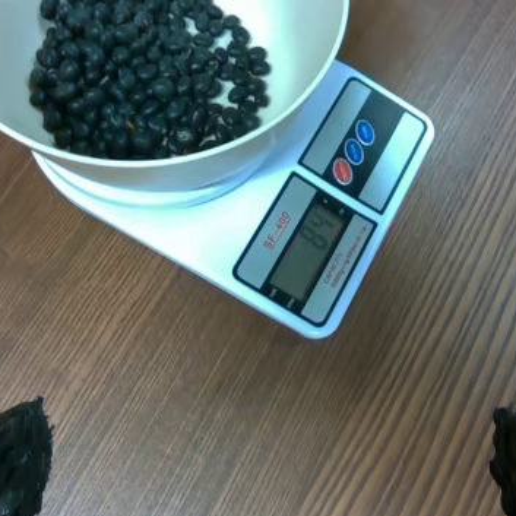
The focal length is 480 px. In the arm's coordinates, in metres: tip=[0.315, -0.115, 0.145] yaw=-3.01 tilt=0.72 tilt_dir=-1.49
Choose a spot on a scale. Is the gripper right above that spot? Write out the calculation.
Scale: pixel (275, 233)
Where the gripper would land: (265, 407)
Gap right in the picture ≈ 0.004 m
Gap up in the picture ≈ 0.090 m
Picture right, in the arm's axes = (cos(yaw), sin(yaw)) = (cos(-3.01), sin(-3.01)) = (-0.991, -0.131)
Picture up, in the arm's axes = (-sin(yaw), cos(yaw)) = (0.131, -0.991)
Move = gap right × picture right + gap up × picture up = 0.004 × (-0.991, -0.131) + 0.090 × (0.131, -0.991) = (0.008, -0.090) m
New position = tip + move = (0.315, -0.115) + (0.008, -0.090) = (0.323, -0.205) m
Distance to move = √(0.008² + (-0.090)²) = 0.090 m
Lined up (within 0.02 m)? 0.090 ≥ 0.02, so no
